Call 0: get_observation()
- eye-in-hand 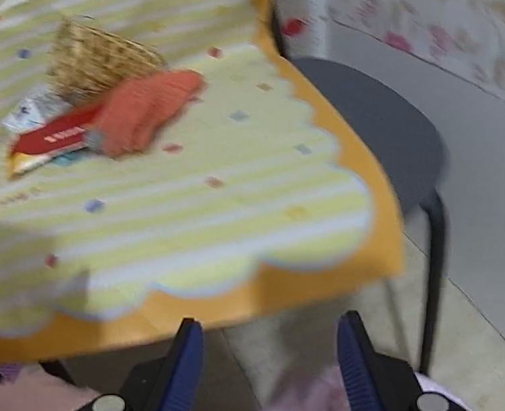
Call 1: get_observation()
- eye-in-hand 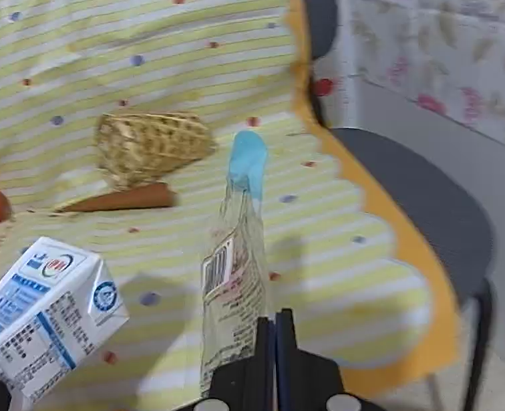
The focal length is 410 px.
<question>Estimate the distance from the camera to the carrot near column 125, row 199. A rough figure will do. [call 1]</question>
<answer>44 cm</answer>
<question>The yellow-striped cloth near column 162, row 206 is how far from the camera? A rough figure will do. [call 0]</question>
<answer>31 cm</answer>
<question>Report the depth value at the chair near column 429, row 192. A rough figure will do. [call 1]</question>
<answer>37 cm</answer>
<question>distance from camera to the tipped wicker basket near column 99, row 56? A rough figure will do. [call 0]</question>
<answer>44 cm</answer>
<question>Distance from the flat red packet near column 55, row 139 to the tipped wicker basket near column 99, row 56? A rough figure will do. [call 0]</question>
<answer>12 cm</answer>
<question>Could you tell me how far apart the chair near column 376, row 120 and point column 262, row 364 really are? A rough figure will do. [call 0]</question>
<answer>50 cm</answer>
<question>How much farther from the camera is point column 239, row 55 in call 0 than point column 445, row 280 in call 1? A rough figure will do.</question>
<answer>29 cm</answer>
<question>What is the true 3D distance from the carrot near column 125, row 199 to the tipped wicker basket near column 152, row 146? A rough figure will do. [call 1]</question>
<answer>7 cm</answer>
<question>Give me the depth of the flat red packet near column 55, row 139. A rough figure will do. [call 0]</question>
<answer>40 cm</answer>
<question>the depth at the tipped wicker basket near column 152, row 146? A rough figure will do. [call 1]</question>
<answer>46 cm</answer>
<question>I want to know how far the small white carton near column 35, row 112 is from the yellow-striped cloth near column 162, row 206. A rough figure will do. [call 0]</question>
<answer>25 cm</answer>
